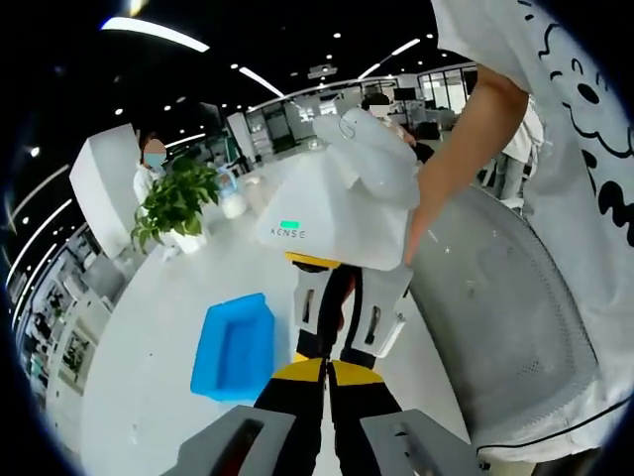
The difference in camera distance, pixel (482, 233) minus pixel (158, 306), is -4.1 inches.
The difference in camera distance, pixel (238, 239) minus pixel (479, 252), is 11.4 inches.
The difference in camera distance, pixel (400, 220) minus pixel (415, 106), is -141.7 inches.
